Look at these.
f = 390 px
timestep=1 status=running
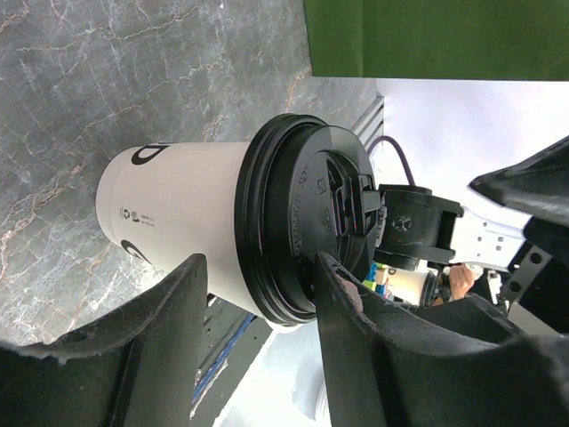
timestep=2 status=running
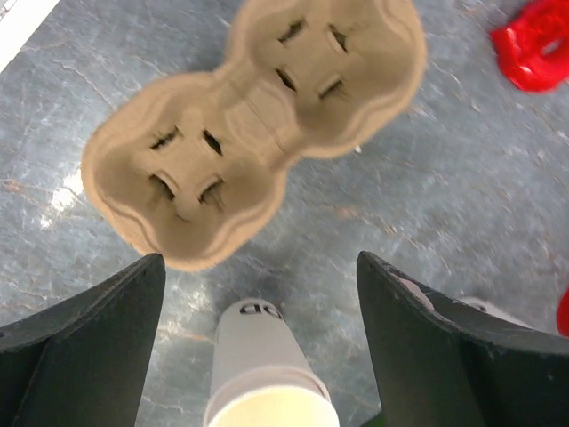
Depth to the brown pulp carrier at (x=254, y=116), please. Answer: 22.5 centimeters
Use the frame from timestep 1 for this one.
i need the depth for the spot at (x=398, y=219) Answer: 40.0 centimeters
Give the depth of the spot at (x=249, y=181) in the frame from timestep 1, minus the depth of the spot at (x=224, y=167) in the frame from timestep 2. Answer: -12.8 centimeters
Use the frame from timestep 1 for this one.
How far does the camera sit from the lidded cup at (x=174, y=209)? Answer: 15.8 centimeters
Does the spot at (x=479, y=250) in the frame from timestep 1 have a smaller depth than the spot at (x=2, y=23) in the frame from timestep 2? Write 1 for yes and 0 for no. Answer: 0
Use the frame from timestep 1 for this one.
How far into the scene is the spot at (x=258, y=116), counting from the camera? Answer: 32.4 centimeters
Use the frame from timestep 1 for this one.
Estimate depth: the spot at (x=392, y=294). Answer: 91.9 centimeters
